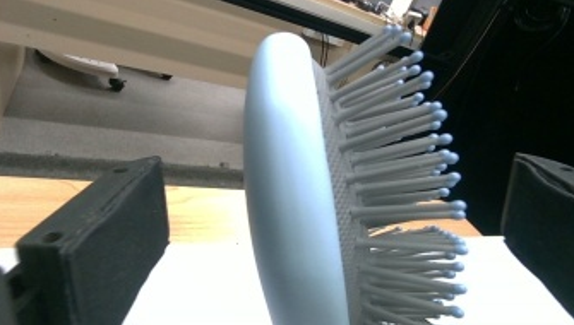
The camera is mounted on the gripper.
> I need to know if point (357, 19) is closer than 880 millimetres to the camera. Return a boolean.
false
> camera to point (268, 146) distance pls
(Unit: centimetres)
6.3 centimetres
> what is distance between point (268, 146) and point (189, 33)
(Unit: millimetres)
1256 millimetres
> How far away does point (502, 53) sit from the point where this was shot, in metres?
1.238 metres
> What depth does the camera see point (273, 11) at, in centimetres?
93.1 centimetres
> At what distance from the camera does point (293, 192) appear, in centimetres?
6.2 centimetres
